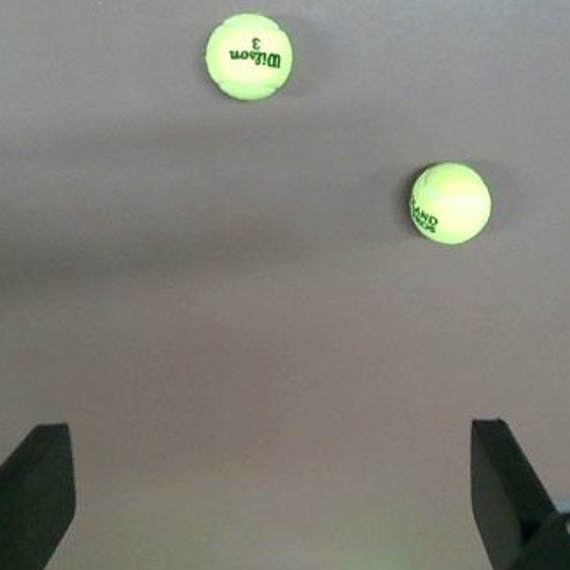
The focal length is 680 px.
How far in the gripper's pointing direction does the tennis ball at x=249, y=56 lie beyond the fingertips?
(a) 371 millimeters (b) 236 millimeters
(a)
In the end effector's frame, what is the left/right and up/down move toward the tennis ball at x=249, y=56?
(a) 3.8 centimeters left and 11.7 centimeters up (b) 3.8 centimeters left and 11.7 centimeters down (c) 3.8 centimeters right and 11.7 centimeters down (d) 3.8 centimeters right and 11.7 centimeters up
(a)
